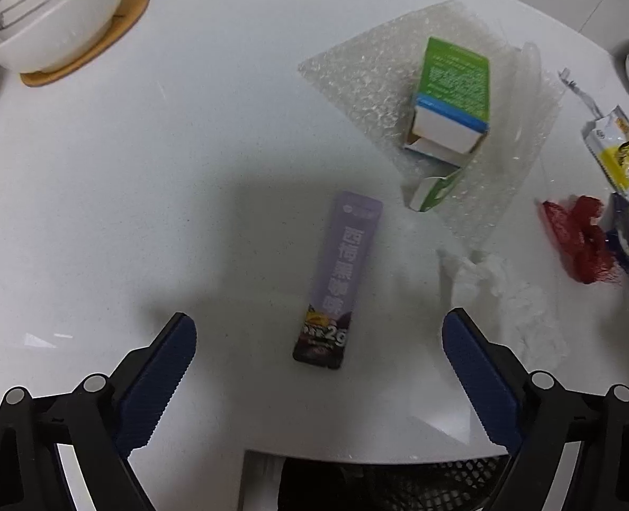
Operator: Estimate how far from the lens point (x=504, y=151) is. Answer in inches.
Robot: 8.5in
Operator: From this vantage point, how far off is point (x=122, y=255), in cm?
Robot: 18.4cm
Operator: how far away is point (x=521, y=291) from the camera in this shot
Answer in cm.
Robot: 18.7cm
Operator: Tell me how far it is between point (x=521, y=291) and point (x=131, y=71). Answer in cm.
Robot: 36.2cm
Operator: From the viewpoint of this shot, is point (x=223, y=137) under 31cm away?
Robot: Yes
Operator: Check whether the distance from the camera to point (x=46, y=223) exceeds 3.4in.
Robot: Yes
